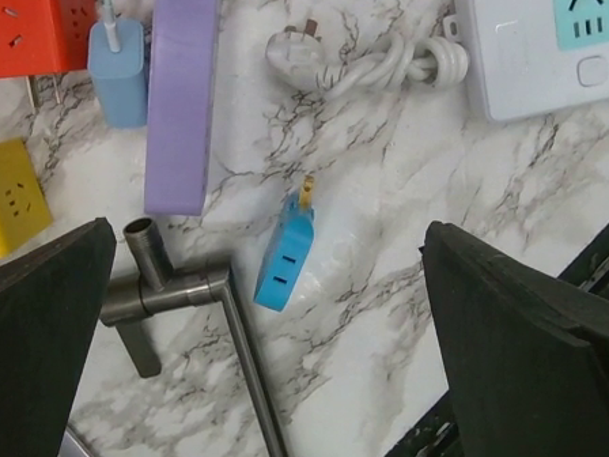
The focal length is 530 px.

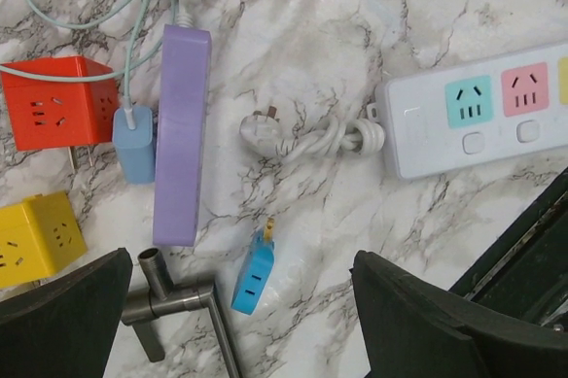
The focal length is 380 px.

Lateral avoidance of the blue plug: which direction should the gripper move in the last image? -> right
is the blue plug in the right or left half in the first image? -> left
